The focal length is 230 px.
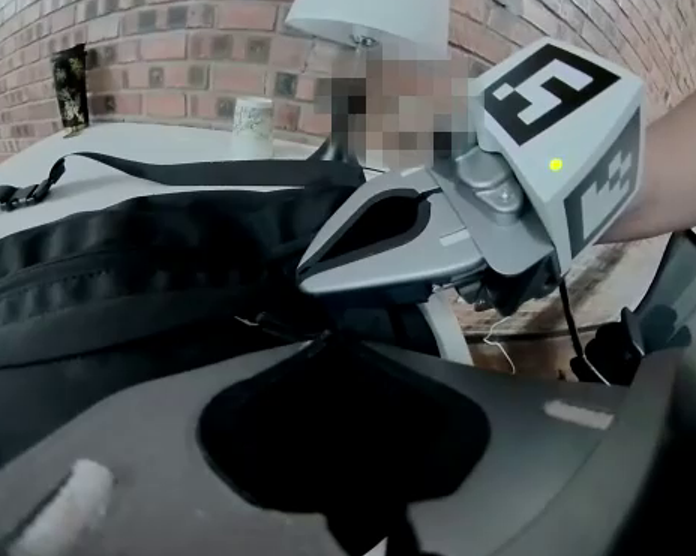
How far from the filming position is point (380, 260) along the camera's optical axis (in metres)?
0.115

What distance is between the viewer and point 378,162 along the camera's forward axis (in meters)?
0.394

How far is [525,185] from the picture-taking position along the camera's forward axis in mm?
66

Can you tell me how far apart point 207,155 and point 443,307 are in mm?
367

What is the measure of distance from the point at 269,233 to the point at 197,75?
0.426 metres

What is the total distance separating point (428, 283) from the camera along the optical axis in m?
0.110

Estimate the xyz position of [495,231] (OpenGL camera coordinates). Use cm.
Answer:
(6.5, 1.8, -8.9)

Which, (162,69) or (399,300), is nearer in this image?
(399,300)

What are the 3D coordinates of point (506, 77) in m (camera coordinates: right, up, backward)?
(0.079, 0.090, -0.070)

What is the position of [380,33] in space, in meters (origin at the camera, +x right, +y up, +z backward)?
(0.039, 0.244, -0.148)

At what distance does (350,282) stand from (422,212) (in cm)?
5.3

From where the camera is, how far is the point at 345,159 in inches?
12.10

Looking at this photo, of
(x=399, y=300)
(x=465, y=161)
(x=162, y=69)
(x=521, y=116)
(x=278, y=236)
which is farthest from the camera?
(x=162, y=69)

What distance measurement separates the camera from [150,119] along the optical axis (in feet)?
1.003

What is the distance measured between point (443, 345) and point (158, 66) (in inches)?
24.80

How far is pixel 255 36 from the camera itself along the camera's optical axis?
231mm

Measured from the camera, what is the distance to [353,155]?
30.9 centimetres

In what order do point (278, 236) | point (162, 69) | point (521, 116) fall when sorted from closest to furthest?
point (521, 116), point (278, 236), point (162, 69)

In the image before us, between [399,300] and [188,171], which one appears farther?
[188,171]

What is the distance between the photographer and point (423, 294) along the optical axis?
11.7cm

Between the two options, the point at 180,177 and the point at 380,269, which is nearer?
the point at 380,269

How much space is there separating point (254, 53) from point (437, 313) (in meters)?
0.482

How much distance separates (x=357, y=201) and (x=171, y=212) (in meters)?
0.123
